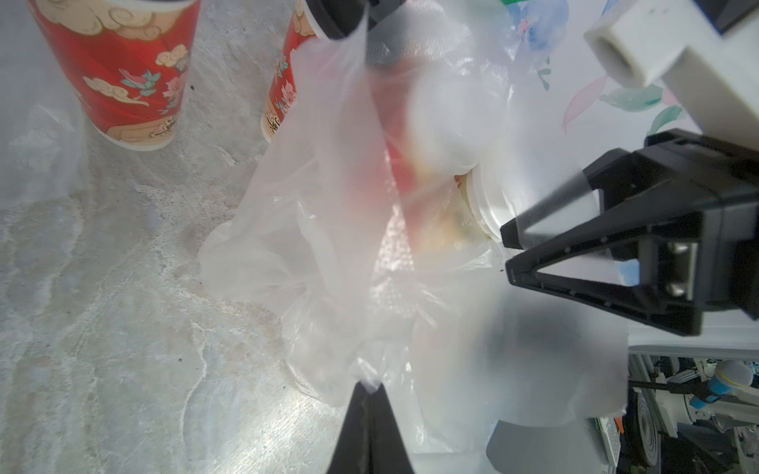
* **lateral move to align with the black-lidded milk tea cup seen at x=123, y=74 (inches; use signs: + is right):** -5.8
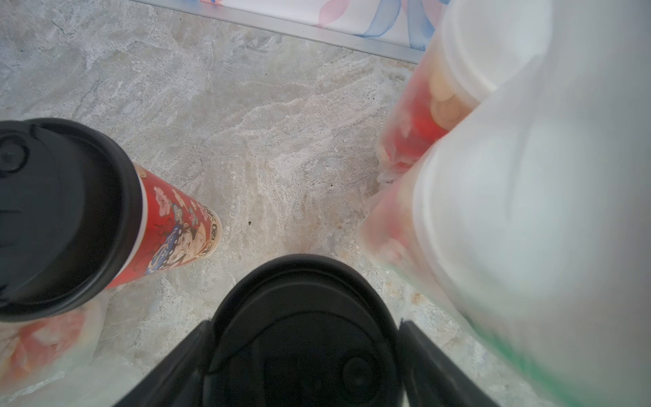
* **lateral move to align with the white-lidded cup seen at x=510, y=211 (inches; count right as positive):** +2.5
